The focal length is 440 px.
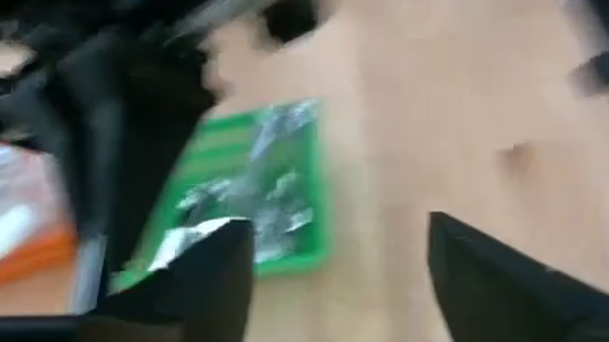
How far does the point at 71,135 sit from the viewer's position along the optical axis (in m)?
0.163

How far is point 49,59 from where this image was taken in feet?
0.557

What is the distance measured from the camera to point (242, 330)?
0.094 m

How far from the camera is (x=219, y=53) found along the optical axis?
16.82 inches

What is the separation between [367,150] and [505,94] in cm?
11.4

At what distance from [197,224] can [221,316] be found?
0.257 m

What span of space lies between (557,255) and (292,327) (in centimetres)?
17.0

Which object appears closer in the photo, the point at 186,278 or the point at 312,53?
the point at 186,278

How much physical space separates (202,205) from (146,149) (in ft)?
0.580

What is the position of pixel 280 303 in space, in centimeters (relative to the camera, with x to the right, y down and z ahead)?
(-1.6, 8.7, 29.6)

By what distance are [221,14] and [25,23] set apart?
0.087m

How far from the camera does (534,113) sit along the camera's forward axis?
323mm

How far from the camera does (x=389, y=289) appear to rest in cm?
28.4

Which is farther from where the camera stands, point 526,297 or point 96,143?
point 96,143

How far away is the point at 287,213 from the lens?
1.005ft

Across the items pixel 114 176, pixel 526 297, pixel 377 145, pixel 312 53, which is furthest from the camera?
pixel 312 53

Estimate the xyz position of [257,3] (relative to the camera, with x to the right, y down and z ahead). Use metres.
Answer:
(-0.015, -0.053, 0.138)

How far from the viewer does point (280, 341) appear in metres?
0.284

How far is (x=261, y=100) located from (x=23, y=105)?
0.234 m

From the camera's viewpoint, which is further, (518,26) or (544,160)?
(518,26)

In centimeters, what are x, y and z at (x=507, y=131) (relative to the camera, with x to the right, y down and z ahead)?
(14.7, -2.9, 32.0)

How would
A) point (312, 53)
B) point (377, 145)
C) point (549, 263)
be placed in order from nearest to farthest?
point (549, 263), point (377, 145), point (312, 53)

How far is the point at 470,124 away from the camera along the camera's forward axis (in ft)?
1.082
